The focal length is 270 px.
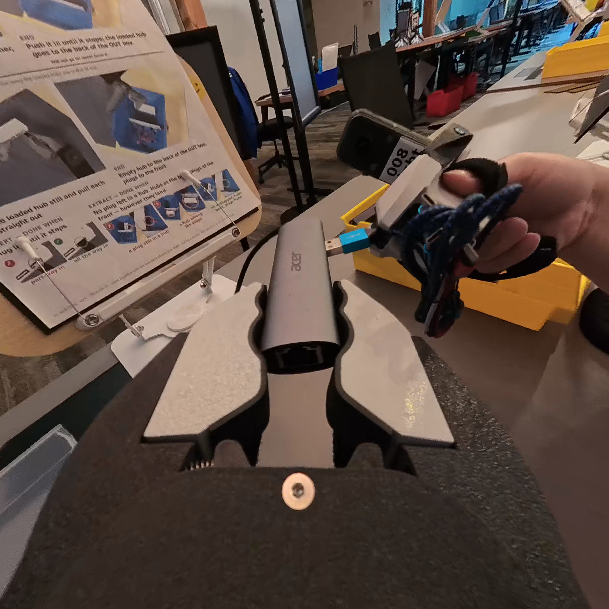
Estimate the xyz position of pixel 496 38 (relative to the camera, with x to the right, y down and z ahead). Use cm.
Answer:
(305.6, -425.0, 430.3)

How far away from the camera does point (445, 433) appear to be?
0.064 m

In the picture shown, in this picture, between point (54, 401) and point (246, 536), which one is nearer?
point (246, 536)

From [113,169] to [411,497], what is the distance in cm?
37.5

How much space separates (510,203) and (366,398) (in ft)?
0.335

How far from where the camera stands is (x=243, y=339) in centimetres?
9.0

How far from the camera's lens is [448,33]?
10.542ft

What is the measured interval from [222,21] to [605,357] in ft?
19.121

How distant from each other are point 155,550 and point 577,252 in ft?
0.960

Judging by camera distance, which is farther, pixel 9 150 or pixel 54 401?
pixel 54 401

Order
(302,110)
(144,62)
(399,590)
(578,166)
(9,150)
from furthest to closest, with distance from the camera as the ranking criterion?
1. (302,110)
2. (144,62)
3. (9,150)
4. (578,166)
5. (399,590)

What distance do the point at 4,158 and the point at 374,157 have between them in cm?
33.3

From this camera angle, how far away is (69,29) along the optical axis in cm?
26.4

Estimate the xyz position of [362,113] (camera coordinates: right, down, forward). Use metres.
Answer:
(0.049, -0.164, 0.231)

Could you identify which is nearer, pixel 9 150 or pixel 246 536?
pixel 246 536

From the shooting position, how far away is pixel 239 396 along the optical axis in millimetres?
71

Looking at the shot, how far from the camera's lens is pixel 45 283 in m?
0.257

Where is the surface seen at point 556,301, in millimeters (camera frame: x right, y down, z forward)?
(264, -3, 285)

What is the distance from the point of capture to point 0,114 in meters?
0.235

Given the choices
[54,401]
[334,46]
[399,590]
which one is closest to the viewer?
[399,590]

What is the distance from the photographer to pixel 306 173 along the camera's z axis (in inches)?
99.25

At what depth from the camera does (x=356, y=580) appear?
0.040 meters

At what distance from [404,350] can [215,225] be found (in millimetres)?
327
